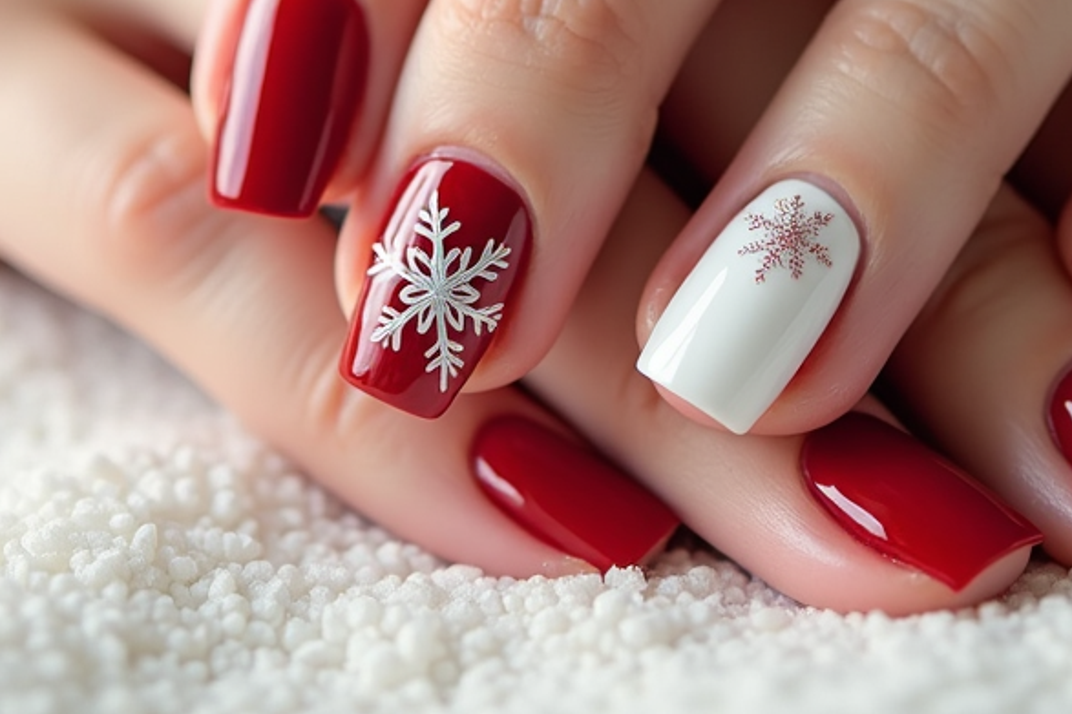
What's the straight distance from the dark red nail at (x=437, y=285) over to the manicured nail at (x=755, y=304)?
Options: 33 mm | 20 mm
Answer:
20 mm
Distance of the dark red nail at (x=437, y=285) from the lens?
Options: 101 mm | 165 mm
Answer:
165 mm
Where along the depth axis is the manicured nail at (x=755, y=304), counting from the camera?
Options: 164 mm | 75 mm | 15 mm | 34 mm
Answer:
164 mm
